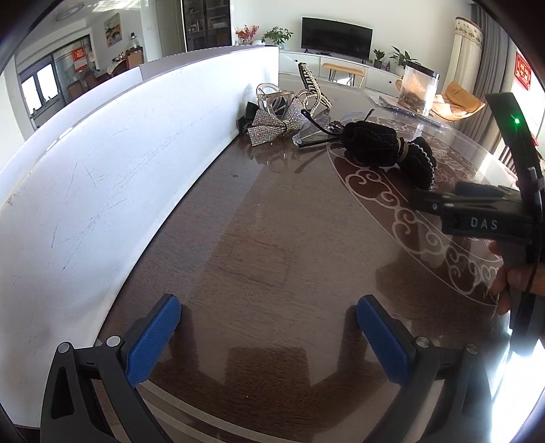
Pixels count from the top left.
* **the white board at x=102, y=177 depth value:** 8.5 centimeters
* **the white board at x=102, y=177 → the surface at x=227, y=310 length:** 10.4 centimeters
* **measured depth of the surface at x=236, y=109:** 19.6 centimeters
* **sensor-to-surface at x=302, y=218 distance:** 15.1 centimeters
